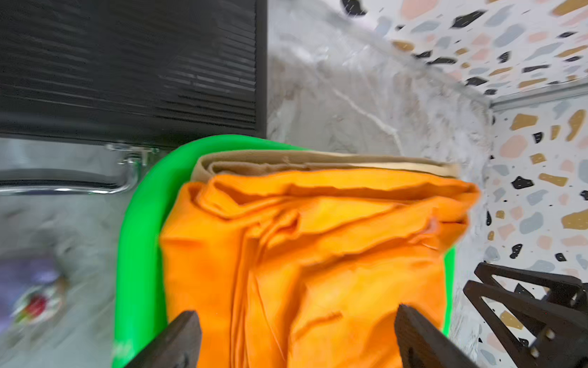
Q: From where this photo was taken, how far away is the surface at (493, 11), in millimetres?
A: 339 mm.
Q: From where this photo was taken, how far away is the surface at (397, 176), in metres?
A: 0.186 m.
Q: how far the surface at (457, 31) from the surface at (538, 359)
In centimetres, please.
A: 41.2 cm.
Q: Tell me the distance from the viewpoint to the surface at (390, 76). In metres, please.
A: 0.374 m.
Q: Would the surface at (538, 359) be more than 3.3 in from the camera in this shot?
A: Yes.
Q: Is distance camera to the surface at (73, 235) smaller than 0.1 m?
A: No.
